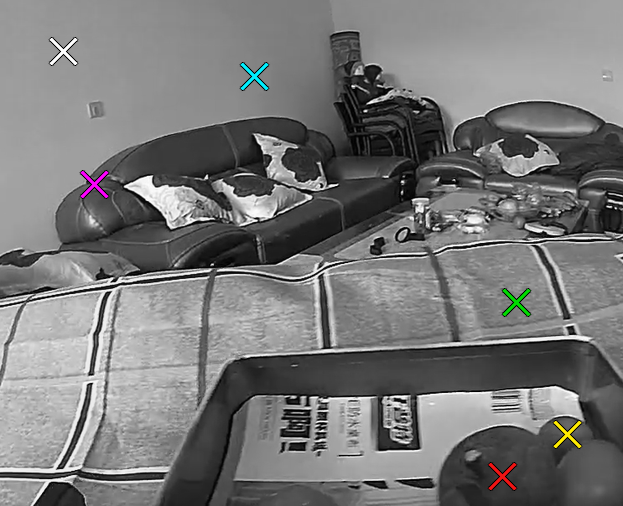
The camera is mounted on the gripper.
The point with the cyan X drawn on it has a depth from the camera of 3.6 metres.
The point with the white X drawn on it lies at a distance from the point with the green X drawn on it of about 2.8 metres.
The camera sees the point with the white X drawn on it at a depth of 2.4 metres.
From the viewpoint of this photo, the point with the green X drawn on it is 0.3 metres away.
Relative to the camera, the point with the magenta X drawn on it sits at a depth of 2.4 metres.
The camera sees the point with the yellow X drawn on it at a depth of 0.2 metres.
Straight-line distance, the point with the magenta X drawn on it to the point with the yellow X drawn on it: 2.6 metres.
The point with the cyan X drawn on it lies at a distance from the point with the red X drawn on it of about 3.7 metres.
